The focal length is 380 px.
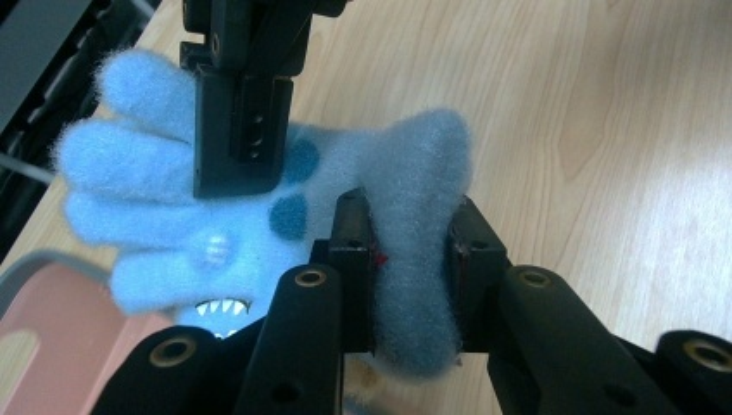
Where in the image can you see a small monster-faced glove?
(259,203)

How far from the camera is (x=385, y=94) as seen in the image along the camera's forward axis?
0.922 ft

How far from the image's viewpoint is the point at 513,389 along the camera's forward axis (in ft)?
0.21

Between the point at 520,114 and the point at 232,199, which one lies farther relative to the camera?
the point at 520,114

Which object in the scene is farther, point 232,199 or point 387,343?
point 232,199

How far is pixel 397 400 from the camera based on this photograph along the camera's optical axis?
0.20 metres

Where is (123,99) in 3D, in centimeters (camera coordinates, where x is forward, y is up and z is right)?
(10.1, 2.9, -6.6)

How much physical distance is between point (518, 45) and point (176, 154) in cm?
23.5

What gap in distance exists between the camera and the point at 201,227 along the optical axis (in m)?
0.12

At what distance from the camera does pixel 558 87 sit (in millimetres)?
235

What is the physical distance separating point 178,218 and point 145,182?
16mm

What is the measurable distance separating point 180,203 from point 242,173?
0.084ft

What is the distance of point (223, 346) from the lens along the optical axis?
61 millimetres

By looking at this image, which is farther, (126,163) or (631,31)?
(631,31)

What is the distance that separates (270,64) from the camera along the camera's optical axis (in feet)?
0.31

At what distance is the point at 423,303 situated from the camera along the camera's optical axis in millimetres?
76

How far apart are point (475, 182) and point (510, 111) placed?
53 millimetres

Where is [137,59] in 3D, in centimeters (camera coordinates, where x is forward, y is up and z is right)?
(10.0, 4.0, -6.2)
